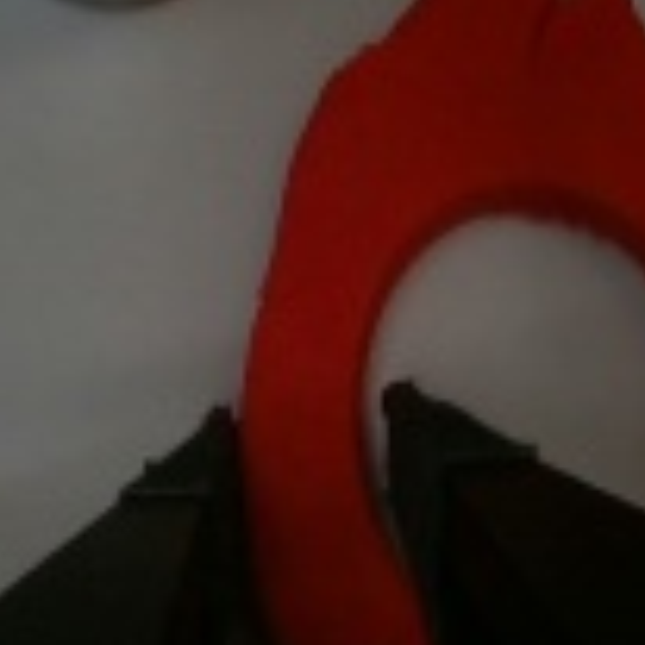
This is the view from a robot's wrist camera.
What's the depth to the dough at [554, 272] in metres?
Answer:
roughly 0.163 m
From the camera, how far is point [341, 441] in metres?
Answer:
roughly 0.148 m
Measure how far point [46, 522] and point [72, 466] are from each other. I need it in metres.
Answer:
roughly 0.008 m
Quick one: depth of point [316, 360] in metres?
Answer:
roughly 0.150 m
Point [316, 360] to the dough at [554, 272], how far in metres?
Answer:
roughly 0.043 m
If I'm looking through this camera, how far away is point [72, 466] in metres?
Answer:
roughly 0.156 m
From where this photo was taken, how far away is point [46, 522] in metres?
Answer:
roughly 0.154 m
Between point [535, 90] and point [341, 441], what's the distance in metres?
Answer:
roughly 0.053 m
